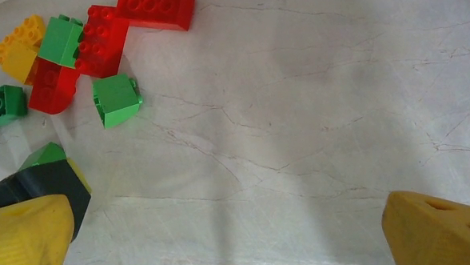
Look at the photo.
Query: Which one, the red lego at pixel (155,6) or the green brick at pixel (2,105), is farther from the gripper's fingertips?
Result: green brick
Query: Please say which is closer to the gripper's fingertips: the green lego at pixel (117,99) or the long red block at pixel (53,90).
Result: green lego
